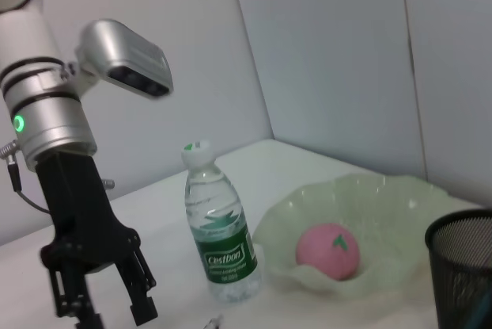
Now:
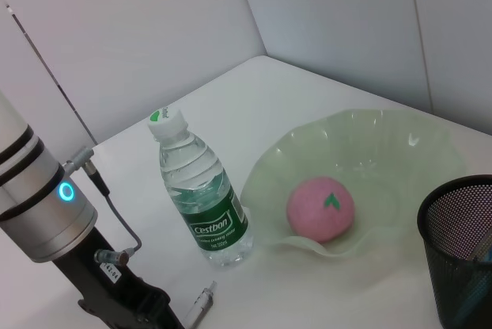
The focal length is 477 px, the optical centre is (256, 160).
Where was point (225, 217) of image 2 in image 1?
[239, 249]
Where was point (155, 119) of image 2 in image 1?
[189, 148]
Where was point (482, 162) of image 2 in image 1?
hidden
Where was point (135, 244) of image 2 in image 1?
hidden
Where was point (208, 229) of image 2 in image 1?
[221, 259]
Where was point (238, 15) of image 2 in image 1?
[252, 101]
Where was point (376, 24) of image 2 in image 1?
[379, 108]
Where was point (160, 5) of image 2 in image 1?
[184, 84]
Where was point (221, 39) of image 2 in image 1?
[234, 119]
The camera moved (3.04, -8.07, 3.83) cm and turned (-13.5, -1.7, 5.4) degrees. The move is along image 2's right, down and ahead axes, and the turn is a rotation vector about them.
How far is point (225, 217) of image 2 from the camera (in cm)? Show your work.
In image 1: (239, 249)
Lens distortion: small
Corrected for the turn = (239, 249) rotated by (13.5, 1.7, -5.4) degrees = (256, 136)
Shift in y = 136 - 217 = -81 px
Pixels from centre = 136 - 160 = -24 px
Depth = (focal length * move down - pixels from centre * move ahead) / shift = (477 * (-8.07) - (-24) * 3.83) / (-81) = (-3849.39 - (-91.92)) / (-81) = -3757.47 / (-81) = 46.4 cm
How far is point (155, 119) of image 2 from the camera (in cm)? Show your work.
In image 1: (189, 148)
Lens distortion: small
Corrected for the turn = (189, 148) rotated by (13.5, 1.7, -5.4) degrees = (195, 39)
Shift in y = 39 - 119 = -80 px
Pixels from centre = 39 - 160 = -121 px
Depth = (focal length * move down - pixels from centre * move ahead) / shift = (477 * (-8.07) - (-121) * 3.83) / (-80) = (-3849.39 - (-463.43)) / (-80) = -3385.96 / (-80) = 42.3 cm
